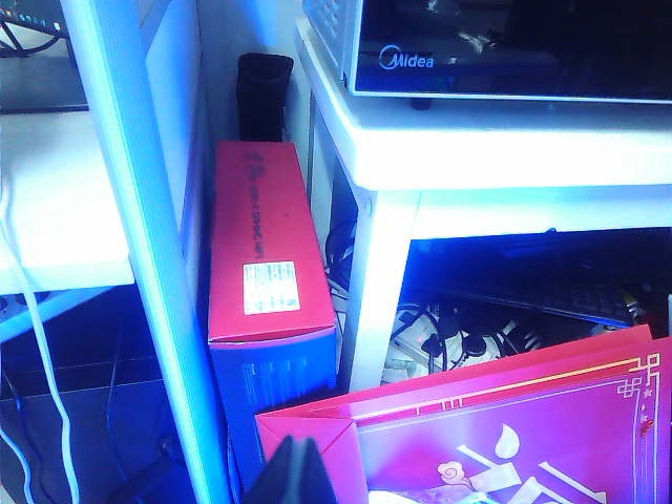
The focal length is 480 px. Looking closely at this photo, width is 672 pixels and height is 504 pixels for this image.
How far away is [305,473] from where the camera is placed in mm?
81

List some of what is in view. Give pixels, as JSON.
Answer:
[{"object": "red box", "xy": [268, 253]}]
